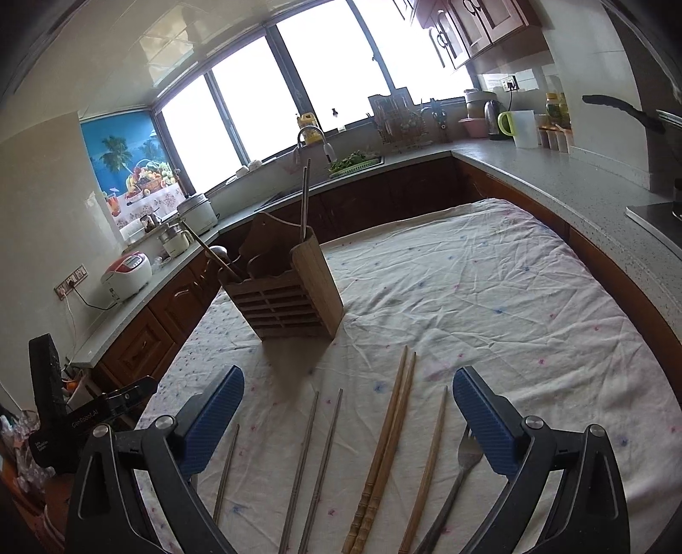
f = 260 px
The point at <267, 88> — depth (mm)?
1541 millimetres.
Who's closer to the camera, the point at <227, 341> or the point at <244, 486>?
The point at <244, 486>.
distance from camera to the point at <414, 500> (mm)?
156 millimetres.
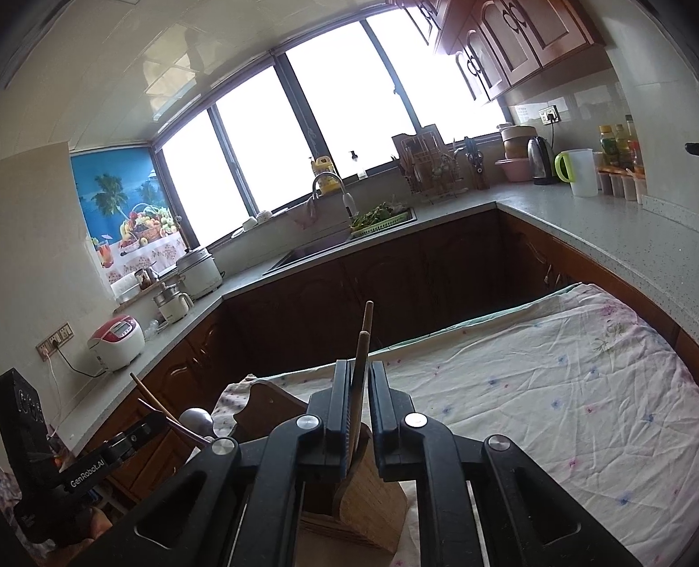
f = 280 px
The point at <141, 197> — depth (mm)?
1624 millimetres.
Who's closer to the camera, the point at <416, 187> or the point at <212, 129>?
The point at <416, 187>.
distance from camera to the point at <416, 135> (mm)?
1278 millimetres.
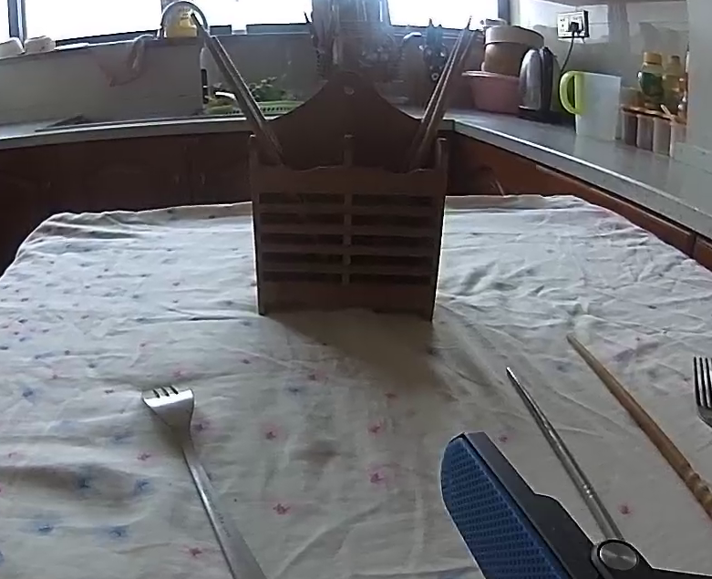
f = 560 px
The point at <599, 533> — depth (mm)?
234 millimetres.
Who's closer to the camera, the point at <189, 460> or the point at <24, 308>?
The point at <189, 460>.
distance from camera to the point at <145, 128> (mm)?
1304 millimetres.
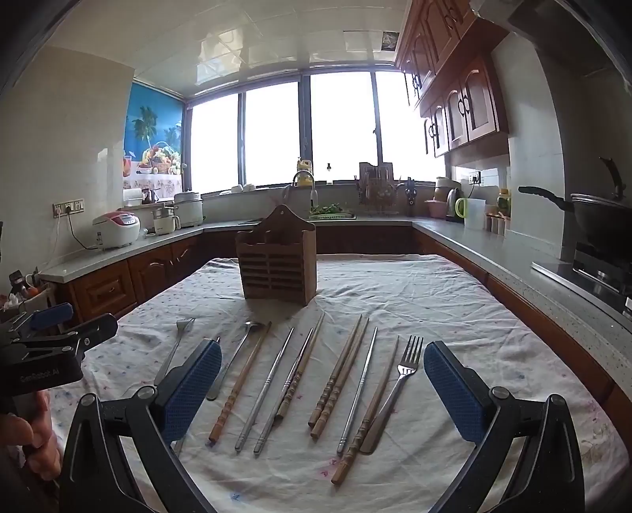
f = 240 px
The point at <181, 209> — depth (mm)?
1735 millimetres.
Who's closer to the camera, the point at <379, 379> or the point at <501, 249>?
The point at <379, 379>.
distance from camera to the point at <426, 92> (mm)?
1164 millimetres.
